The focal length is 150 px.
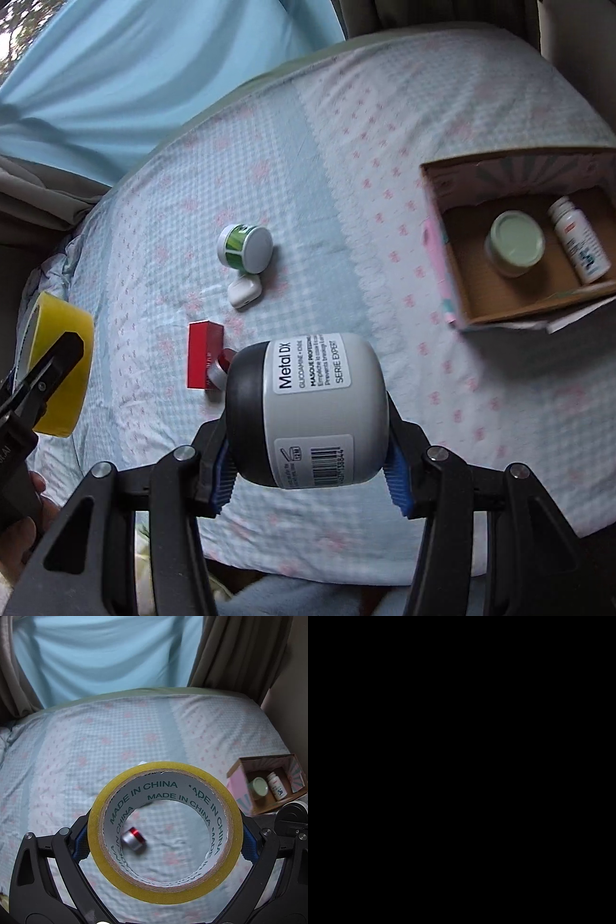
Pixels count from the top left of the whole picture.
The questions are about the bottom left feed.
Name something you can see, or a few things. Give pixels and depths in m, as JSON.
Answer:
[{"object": "yellow tape roll", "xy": [165, 833], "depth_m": 0.369}, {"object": "small red-capped silver cylinder", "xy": [134, 838], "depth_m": 0.322}, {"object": "bed", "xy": [95, 748], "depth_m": 0.497}]

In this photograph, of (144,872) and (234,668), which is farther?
(234,668)

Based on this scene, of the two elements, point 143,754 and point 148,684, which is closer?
point 143,754

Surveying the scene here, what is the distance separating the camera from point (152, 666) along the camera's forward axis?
30.37 inches

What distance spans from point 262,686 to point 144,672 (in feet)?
2.70

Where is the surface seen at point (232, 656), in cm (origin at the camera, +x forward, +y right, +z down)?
(56.4, 44.4, -66.0)

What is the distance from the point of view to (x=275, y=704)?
660 millimetres

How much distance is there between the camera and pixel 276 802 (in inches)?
13.95

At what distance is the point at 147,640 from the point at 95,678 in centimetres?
41.9

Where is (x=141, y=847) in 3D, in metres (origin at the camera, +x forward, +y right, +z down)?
(0.348, -0.036, 0.206)

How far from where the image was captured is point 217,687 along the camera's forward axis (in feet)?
2.51

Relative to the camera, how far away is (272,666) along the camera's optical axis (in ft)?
1.65

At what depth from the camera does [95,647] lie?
22.96 inches

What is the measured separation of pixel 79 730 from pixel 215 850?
0.61 m

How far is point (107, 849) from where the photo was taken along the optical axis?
2.86 inches

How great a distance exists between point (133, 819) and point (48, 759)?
41.5 cm

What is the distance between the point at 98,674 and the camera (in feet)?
2.46
